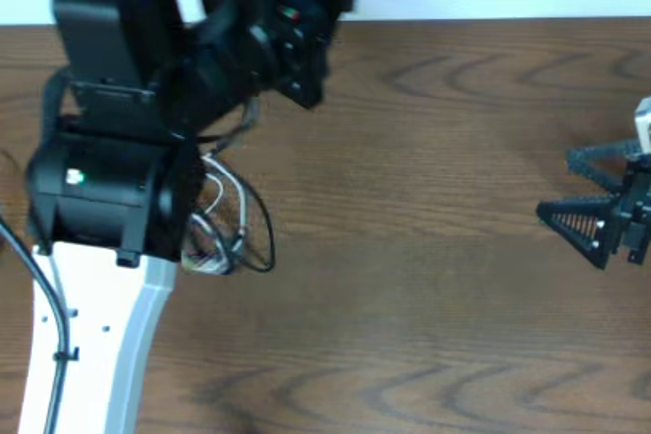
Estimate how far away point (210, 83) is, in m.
0.452
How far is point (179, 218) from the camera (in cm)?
41.8
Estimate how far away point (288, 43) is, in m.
0.468
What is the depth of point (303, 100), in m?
0.501
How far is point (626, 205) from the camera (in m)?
0.607
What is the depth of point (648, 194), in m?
0.620
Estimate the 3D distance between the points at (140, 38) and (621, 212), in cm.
39.7
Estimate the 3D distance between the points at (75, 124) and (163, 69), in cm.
6.5
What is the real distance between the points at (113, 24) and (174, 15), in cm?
4.6
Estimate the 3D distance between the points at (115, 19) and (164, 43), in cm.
4.4
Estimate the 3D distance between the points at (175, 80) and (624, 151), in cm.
44.1
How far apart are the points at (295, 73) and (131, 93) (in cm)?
12.2
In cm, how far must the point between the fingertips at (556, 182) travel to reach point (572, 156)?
4.8
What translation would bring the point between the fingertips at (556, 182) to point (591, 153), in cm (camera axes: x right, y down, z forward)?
3.9, -3.1, 1.9
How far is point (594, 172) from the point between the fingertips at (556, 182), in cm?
5.6
